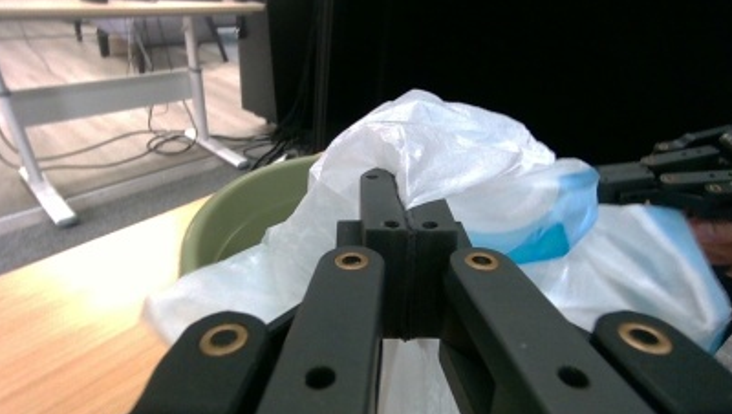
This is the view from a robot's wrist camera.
1. Camera-to-point (x=213, y=57) range, in m?
3.59
2. What's the depth to point (x=161, y=224), in m?
0.54
3. Now find how far point (x=370, y=70) is from point (x=99, y=15). Measure in m.
0.95
4. Tell me: point (x=74, y=165) or point (x=6, y=347), which is nearer the camera?
point (x=6, y=347)
5. how much farther is point (x=141, y=125) compared to point (x=99, y=15)
Measure in m.
1.02
6. Point (x=370, y=70) — depth, in m?
1.67
